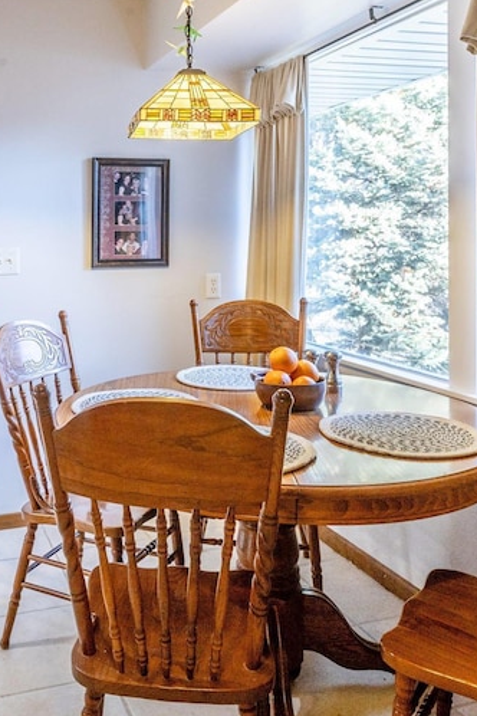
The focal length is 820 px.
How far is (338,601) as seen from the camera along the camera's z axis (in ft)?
9.45

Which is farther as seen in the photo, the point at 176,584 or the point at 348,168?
the point at 348,168

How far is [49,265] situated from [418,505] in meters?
2.55

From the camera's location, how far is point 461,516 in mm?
2627

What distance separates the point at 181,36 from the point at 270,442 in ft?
8.38

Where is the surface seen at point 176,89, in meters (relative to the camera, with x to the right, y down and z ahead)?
(-0.17, -0.72, 2.34)

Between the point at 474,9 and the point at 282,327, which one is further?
the point at 282,327

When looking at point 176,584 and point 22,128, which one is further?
point 22,128

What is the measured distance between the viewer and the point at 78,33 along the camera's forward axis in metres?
3.77

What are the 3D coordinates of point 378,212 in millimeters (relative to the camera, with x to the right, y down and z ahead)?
(545, -554, 3281)

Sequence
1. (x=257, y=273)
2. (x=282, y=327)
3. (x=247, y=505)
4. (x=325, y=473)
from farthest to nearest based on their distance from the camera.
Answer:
(x=257, y=273)
(x=282, y=327)
(x=325, y=473)
(x=247, y=505)

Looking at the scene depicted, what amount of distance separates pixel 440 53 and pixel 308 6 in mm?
498

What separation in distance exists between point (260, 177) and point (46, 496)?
1989mm

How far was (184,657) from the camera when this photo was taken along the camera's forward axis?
147 cm

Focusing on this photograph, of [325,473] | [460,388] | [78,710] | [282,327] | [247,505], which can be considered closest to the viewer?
[247,505]

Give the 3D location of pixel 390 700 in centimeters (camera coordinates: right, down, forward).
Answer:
(43, 98, 222)

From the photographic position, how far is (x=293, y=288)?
3.61m

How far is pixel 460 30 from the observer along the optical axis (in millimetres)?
2640

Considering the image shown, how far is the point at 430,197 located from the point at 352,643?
1.57 metres

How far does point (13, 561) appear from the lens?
3291 mm

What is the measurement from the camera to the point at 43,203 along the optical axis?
3.76 metres

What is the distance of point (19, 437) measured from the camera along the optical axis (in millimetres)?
2448

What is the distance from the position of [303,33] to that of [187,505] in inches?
102
